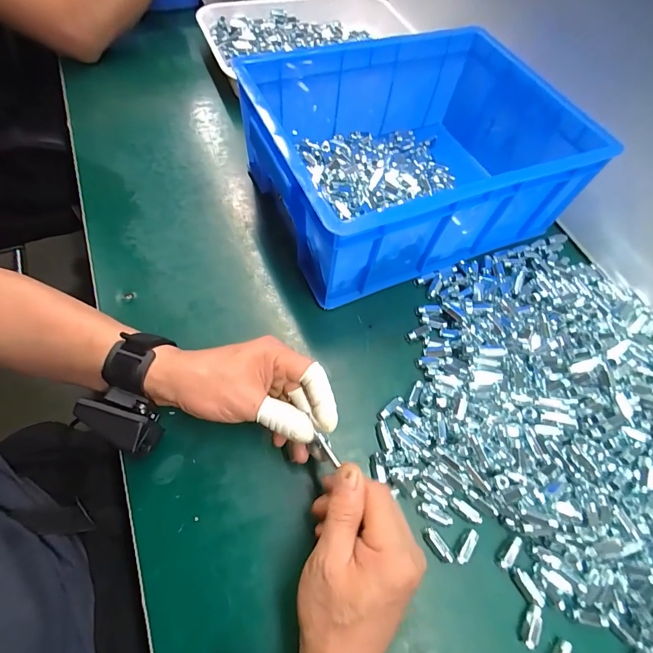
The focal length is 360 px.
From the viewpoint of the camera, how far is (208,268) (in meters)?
0.407

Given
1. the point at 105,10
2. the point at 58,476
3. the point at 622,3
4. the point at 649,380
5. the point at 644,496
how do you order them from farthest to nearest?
1. the point at 105,10
2. the point at 622,3
3. the point at 58,476
4. the point at 649,380
5. the point at 644,496

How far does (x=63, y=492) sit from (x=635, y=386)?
56.9cm

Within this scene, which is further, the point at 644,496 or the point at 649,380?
the point at 649,380

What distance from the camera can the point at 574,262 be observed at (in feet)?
1.475

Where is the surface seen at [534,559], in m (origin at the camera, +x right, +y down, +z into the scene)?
(0.171, 0.192, 0.297)

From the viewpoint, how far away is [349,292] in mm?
397

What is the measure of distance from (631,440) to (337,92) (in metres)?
0.493

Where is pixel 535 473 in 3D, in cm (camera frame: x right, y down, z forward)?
(17.9, 12.6, 31.1)

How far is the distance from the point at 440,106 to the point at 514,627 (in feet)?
2.015

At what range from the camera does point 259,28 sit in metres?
0.629

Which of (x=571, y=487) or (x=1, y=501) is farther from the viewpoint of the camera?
(x=1, y=501)

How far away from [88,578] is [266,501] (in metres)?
0.219

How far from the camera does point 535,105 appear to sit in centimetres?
42.4

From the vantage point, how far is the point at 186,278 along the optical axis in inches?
15.69

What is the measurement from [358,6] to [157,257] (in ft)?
2.019

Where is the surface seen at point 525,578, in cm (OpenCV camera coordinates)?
(15.8, 20.0, 28.6)

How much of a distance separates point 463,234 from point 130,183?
0.414m

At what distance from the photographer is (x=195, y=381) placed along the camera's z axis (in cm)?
27.3

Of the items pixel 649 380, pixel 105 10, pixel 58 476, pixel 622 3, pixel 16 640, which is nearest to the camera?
pixel 16 640

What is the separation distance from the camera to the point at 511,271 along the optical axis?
435 mm

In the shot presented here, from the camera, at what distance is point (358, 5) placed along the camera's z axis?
2.151ft

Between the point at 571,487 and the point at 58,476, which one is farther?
the point at 58,476
